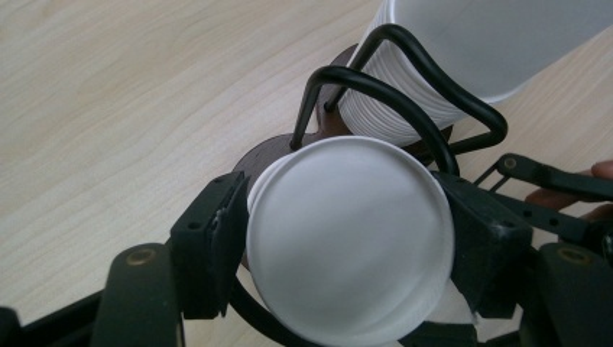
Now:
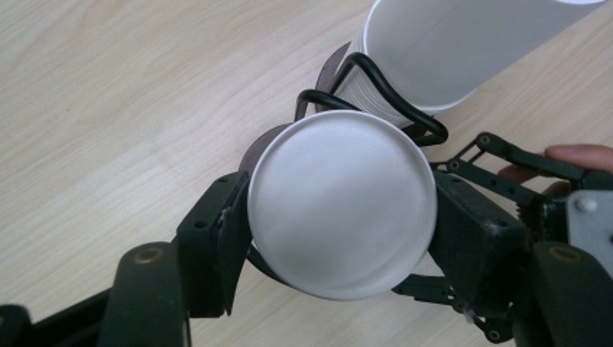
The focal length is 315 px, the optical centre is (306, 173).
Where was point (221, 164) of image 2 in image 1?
[175, 199]
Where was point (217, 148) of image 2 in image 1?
[169, 179]
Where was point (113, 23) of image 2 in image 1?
[39, 34]
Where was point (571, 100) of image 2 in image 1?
[577, 110]
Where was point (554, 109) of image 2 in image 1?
[559, 120]
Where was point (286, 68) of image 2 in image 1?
[253, 83]
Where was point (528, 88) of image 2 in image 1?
[529, 98]
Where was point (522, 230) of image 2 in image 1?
on the gripper
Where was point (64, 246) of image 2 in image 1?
out of view
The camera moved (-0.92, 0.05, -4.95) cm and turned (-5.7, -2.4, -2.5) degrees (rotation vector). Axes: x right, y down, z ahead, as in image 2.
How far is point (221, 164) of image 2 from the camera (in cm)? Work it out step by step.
In image 1: (175, 199)
Lens distortion: small
Without the rotation = (175, 199) rotated by (5.7, 2.4, 2.5) degrees = (190, 162)
Disparity in x = 190 − 221 = -31 px
Pixels from centre = 190 − 306 = -116 px
Depth = (focal length × move right − pixels from centre × move ahead) ÷ disparity = (315 × (-0.92) − (-116) × (-4.95)) ÷ (-31) = (-289.8 − 574.2) ÷ (-31) = -864 ÷ (-31) = 27.9 cm
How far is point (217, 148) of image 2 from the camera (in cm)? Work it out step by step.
In image 1: (169, 179)
Lens distortion: small
Without the rotation = (169, 179) rotated by (5.7, 2.4, 2.5) degrees = (184, 142)
Disparity in x = 184 − 217 = -33 px
Pixels from centre = 184 − 306 = -122 px
Depth = (focal length × move right − pixels from centre × move ahead) ÷ disparity = (315 × (-0.92) − (-122) × (-4.95)) ÷ (-33) = (-289.8 − 603.9) ÷ (-33) = -893.7 ÷ (-33) = 27.1 cm
